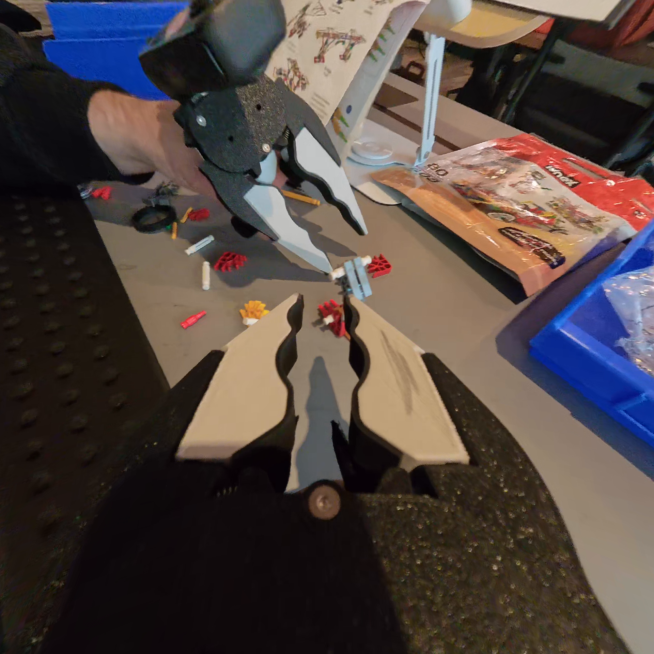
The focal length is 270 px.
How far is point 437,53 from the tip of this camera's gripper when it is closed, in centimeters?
31.1

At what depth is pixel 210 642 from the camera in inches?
1.45

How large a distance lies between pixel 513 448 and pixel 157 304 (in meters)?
0.272

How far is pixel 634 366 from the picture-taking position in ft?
0.580

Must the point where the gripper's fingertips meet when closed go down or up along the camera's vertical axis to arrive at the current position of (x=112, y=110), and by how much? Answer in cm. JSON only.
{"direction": "up", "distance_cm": 15.3}

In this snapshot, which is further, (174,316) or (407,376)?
(174,316)

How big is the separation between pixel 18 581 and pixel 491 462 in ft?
0.711

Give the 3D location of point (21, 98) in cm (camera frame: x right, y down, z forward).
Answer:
(-23.6, -17.6, 21.2)

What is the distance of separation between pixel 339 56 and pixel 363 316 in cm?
24.5

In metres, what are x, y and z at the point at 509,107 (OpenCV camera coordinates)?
(0.757, -0.911, 1.140)

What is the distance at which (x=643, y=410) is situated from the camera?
0.570 feet

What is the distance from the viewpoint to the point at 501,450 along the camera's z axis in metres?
0.065

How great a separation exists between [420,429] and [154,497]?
61mm

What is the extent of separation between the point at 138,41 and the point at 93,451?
45.8 centimetres

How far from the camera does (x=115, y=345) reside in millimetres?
200

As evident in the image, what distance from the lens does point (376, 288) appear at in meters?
0.272

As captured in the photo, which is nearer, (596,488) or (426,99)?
(596,488)

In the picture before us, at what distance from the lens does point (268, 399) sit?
7.7 cm

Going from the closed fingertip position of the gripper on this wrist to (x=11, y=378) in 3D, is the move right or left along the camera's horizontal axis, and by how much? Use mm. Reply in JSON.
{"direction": "left", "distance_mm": 211}

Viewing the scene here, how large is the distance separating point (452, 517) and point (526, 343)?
0.820ft

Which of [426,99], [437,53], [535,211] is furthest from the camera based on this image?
[535,211]

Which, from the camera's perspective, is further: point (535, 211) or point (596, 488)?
point (535, 211)

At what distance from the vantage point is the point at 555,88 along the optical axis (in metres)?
1.035

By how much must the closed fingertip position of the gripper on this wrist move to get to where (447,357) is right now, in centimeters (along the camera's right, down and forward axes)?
(10.2, 4.0, 8.1)

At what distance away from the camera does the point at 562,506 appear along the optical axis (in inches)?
6.94

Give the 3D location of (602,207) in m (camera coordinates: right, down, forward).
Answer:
(0.369, -0.159, 0.367)

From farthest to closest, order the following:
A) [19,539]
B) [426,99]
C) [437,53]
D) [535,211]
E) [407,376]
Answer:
[535,211] > [426,99] > [437,53] > [19,539] > [407,376]
